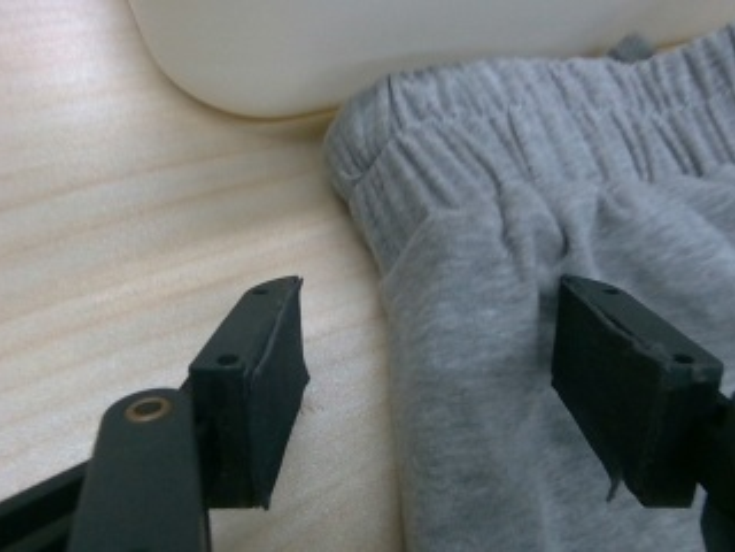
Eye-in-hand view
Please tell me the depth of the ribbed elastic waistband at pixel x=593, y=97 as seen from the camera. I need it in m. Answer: 0.130 meters.
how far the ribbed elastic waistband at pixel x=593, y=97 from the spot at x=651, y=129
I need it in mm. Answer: 17 millimeters.
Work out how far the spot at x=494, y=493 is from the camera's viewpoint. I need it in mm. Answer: 85 millimeters.
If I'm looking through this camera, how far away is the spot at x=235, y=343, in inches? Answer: 2.9 inches.
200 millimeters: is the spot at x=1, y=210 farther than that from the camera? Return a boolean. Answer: False
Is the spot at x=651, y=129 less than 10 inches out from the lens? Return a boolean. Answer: True
